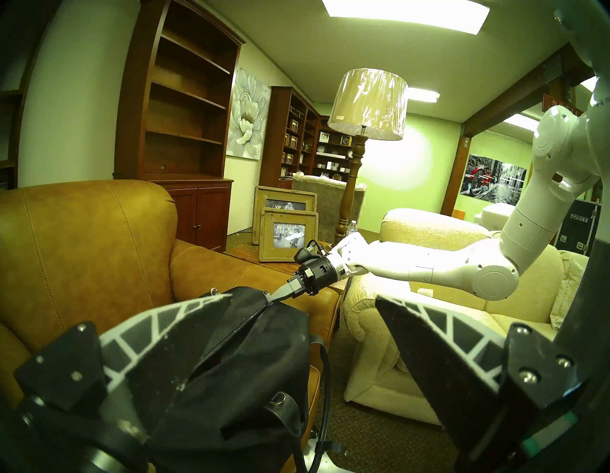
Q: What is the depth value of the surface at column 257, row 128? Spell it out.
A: Three hundred eighteen centimetres.
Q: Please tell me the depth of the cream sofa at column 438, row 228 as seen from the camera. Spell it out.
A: One hundred thirty-five centimetres.
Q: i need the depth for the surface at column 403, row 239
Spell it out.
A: One hundred forty-two centimetres.
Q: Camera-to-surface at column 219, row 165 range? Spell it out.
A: Two hundred twenty-two centimetres.
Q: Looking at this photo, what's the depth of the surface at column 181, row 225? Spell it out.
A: One hundred seventy-five centimetres.
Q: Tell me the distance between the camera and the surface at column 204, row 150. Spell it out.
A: Two hundred twenty-two centimetres.
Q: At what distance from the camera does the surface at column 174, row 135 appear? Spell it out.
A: One hundred sixty-three centimetres.
